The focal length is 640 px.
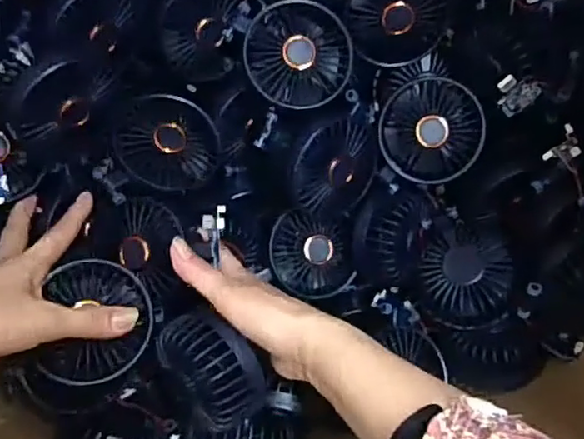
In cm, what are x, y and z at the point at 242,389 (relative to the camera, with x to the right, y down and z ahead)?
(-3.3, 11.6, 43.3)

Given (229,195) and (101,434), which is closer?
(101,434)

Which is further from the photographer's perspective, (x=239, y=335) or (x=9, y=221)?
(x=9, y=221)

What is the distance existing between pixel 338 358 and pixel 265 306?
0.065 metres

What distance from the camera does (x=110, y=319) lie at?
0.427 m

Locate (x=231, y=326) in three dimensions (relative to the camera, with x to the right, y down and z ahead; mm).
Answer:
(-42, 73, 437)

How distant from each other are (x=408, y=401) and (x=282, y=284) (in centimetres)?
21.7

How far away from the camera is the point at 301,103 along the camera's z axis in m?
0.526

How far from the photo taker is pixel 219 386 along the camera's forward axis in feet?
1.419

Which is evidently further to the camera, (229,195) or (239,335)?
(229,195)

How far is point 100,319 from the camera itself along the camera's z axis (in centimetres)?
42.4

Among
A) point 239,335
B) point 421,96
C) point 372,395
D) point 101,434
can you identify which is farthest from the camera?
point 421,96

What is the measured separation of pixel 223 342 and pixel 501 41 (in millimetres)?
319

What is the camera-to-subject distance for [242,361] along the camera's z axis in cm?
43.4

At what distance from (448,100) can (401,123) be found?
0.046 metres

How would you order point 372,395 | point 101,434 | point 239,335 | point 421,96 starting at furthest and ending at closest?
point 421,96 → point 101,434 → point 239,335 → point 372,395

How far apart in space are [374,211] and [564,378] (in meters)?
0.213

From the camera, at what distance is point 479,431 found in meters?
0.330

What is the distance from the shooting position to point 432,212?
568 millimetres

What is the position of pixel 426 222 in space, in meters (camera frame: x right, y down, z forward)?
(0.117, 0.003, 0.555)

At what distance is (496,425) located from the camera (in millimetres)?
332

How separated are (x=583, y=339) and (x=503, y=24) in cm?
26.6

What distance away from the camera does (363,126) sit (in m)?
0.532
